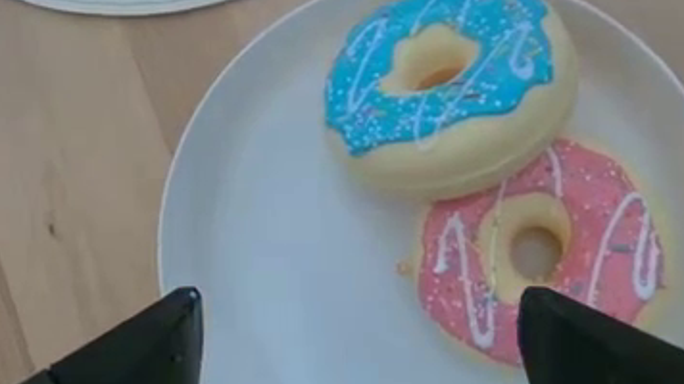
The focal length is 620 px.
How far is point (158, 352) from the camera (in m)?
0.081
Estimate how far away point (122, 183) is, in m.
0.267
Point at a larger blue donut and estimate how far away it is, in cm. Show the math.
Position in the image: (494, 14)
Edge pixels: (326, 95), (542, 28)
Size in pixels = sqrt((542 - 326)^2 + (95 - 28)^2) = 226 px
Real size: about 6.9 cm
Distance = focal length * real size / size in pixels = 620 * 6.9 / 226 = 18.9 cm
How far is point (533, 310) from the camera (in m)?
0.107
